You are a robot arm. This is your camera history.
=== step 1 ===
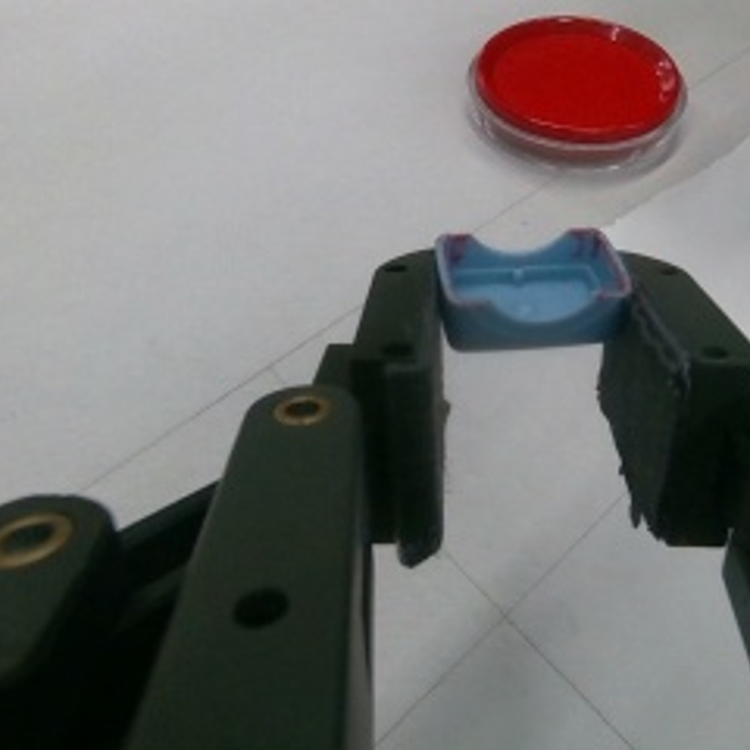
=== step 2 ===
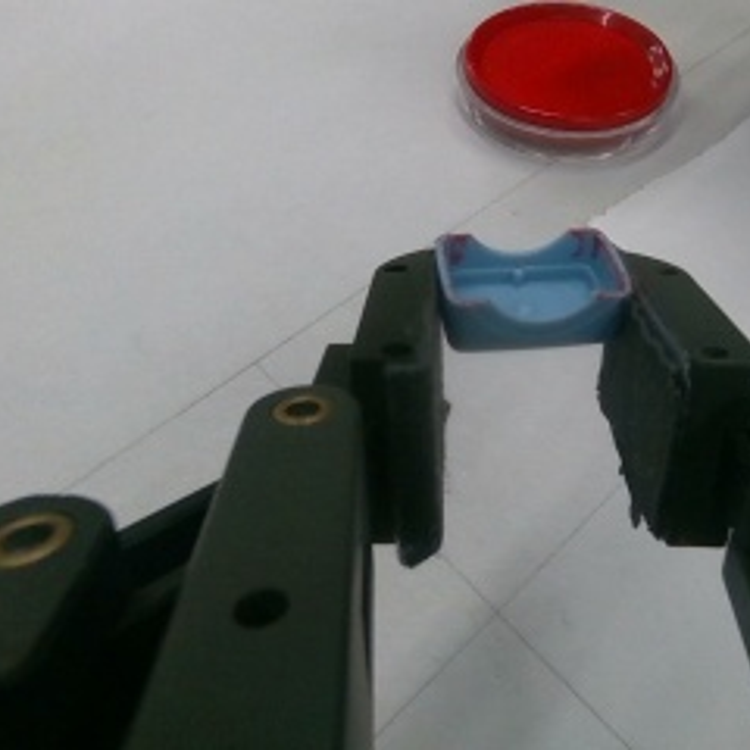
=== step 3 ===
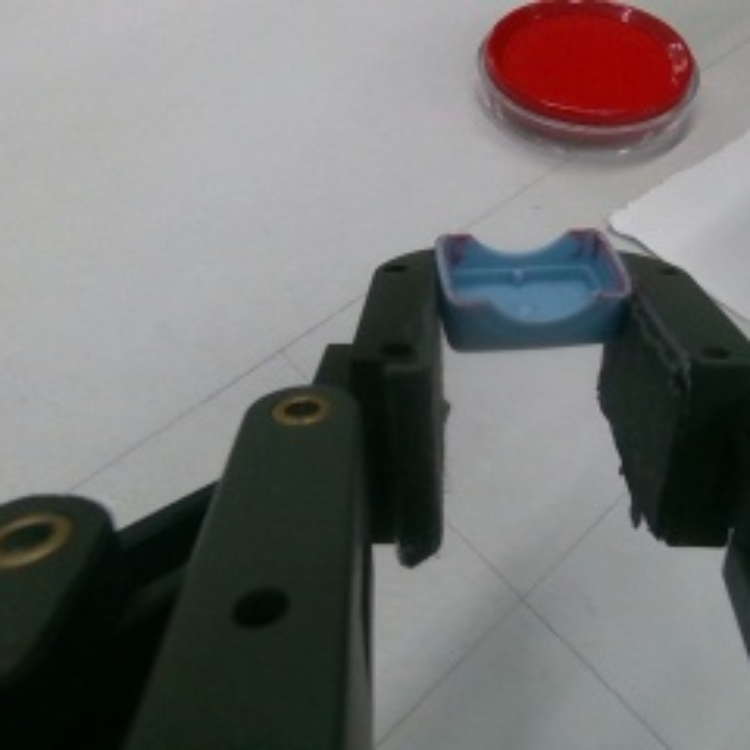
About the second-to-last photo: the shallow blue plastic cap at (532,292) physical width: 0.013 m.
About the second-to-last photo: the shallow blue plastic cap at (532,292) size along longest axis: 0.023 m.
